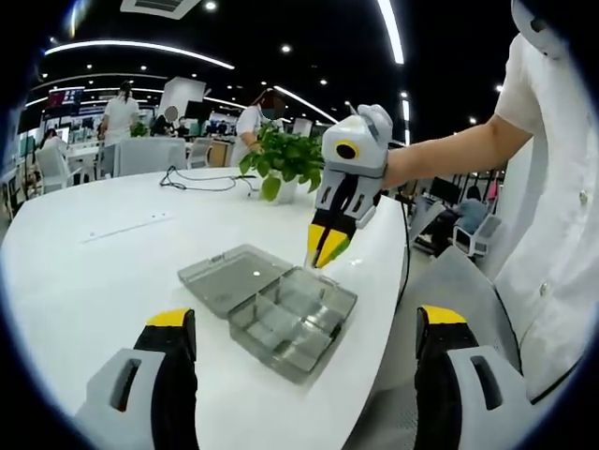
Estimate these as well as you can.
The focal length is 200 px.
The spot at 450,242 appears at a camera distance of 2.08 metres.
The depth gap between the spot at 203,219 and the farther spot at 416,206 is 2.57 metres.
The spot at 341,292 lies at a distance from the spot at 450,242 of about 2.60 metres.
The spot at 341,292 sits 0.29 metres from the camera.
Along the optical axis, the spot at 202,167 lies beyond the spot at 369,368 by 2.42 metres.
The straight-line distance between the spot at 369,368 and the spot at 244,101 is 6.00 metres.
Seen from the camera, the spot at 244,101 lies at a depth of 4.64 metres.
